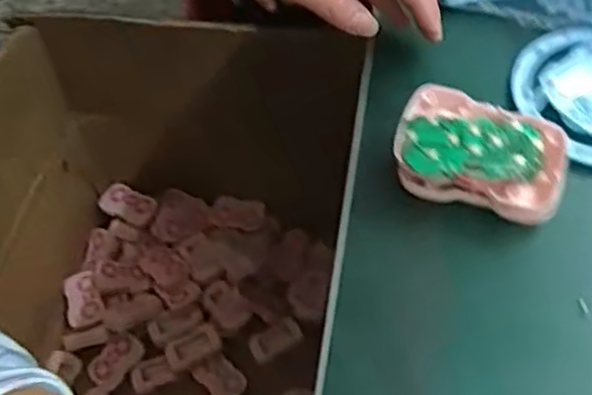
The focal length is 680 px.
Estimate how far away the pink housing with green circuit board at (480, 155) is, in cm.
38.5
